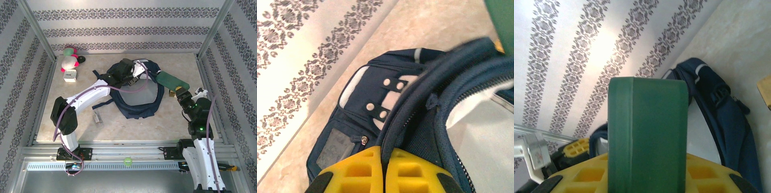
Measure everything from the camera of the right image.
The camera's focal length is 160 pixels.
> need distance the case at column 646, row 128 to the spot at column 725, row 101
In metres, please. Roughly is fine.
0.28 metres.
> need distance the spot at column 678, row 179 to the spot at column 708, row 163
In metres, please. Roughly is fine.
0.03 metres.
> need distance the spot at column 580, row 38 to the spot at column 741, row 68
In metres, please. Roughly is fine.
0.52 metres.
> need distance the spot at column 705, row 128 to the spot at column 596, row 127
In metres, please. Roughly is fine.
0.73 metres.
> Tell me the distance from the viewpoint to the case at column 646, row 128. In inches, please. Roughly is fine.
2 inches.
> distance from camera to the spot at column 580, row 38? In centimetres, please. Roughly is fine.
57 centimetres.
